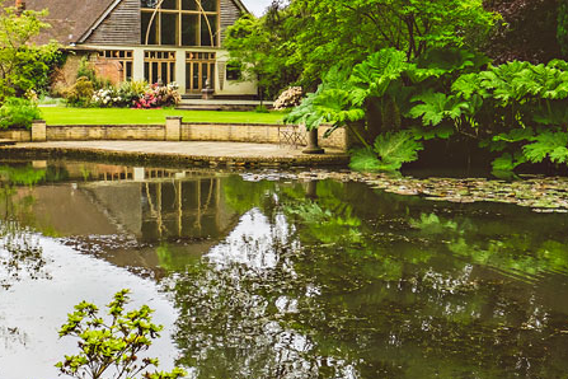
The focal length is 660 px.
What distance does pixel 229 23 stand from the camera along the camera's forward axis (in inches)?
1397

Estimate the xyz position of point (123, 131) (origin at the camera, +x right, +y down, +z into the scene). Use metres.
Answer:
(-4.41, -1.59, 17.64)

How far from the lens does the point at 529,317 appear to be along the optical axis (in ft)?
16.9

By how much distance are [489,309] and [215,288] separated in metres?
2.11

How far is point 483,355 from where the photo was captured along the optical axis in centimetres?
439

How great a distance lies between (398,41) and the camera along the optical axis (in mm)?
14723

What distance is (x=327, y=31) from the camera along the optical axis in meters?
15.1

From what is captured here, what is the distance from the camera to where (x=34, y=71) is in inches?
1120

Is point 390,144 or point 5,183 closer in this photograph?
point 5,183

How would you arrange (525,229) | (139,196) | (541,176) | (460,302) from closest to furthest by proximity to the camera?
(460,302), (525,229), (139,196), (541,176)

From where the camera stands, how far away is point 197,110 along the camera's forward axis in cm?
2684

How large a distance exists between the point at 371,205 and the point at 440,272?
11.1ft

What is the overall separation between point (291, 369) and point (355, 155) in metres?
10.1

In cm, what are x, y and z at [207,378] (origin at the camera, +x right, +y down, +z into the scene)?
(-44, 108, 375)

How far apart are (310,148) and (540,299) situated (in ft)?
30.7

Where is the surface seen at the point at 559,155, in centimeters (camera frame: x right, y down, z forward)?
(468, -59, 1228)

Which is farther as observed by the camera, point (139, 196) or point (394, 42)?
point (394, 42)

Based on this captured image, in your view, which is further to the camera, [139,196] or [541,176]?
[541,176]

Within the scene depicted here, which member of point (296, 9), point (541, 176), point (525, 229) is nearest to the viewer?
point (525, 229)

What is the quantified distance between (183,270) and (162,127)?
12.3 m

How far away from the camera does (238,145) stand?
16239mm

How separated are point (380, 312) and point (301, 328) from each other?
2.41 ft

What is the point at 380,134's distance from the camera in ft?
46.5
